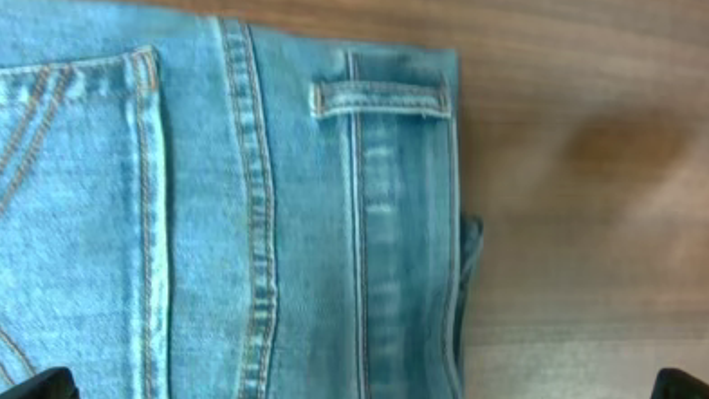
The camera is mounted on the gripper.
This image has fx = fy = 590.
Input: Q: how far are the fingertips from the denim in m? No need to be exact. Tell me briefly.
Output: It measures 0.17 m.
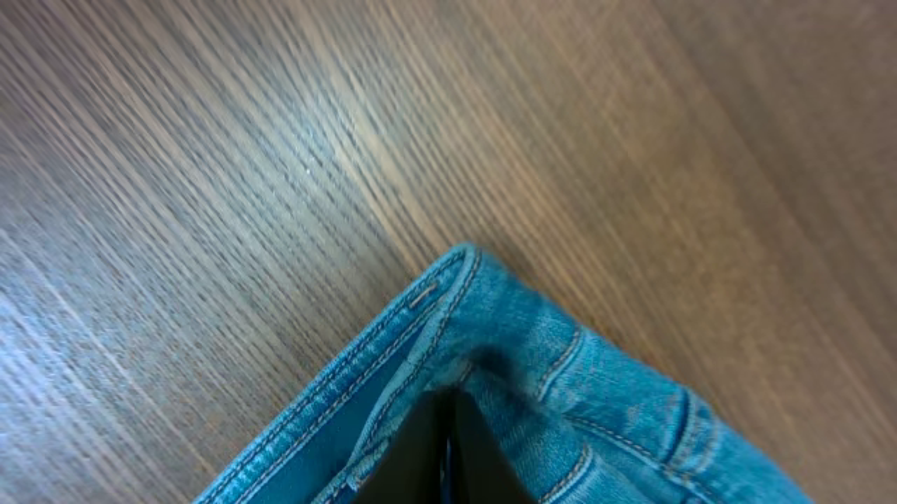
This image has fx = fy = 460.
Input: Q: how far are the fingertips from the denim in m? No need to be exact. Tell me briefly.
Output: It measures 0.06 m.
